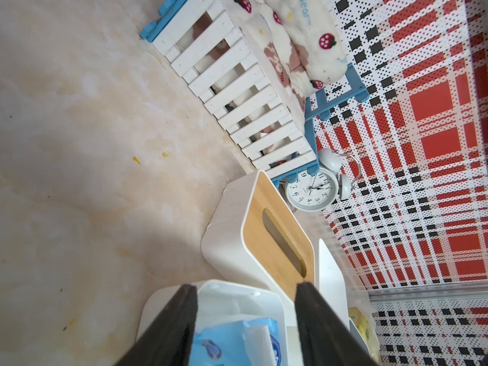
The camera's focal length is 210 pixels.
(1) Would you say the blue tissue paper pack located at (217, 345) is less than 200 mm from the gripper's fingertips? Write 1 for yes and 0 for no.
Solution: 1
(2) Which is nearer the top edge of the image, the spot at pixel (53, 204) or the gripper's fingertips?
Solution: the spot at pixel (53, 204)
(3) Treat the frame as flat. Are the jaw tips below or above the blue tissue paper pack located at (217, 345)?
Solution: above
